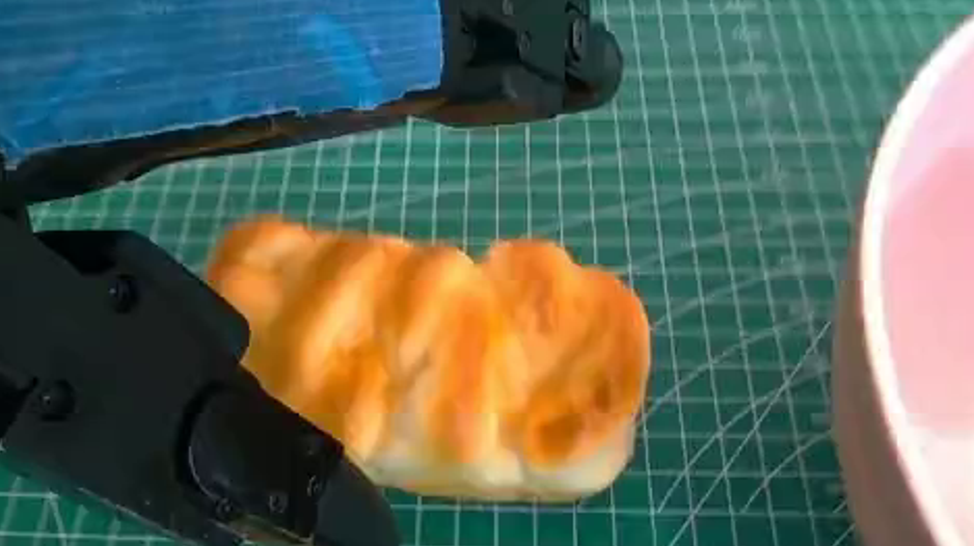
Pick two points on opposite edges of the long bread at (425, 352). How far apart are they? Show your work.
Actual span ≈ 6.0 cm
Edges: (413, 493), (435, 243)
Span in the image = √((435 − 413)² + (493 − 243)²) = 251 px
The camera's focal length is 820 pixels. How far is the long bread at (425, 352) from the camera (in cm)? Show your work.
Distance from the camera = focal length × actual span / span in the image = 820 × 6.0 / 251 = 19.6 cm
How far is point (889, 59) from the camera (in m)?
0.280
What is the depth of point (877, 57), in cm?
28.0
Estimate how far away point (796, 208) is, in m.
0.249
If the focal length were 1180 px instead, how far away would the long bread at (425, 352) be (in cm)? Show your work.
Distance from the camera = focal length × actual span / span in the image = 1180 × 6.0 / 251 = 28.2 cm
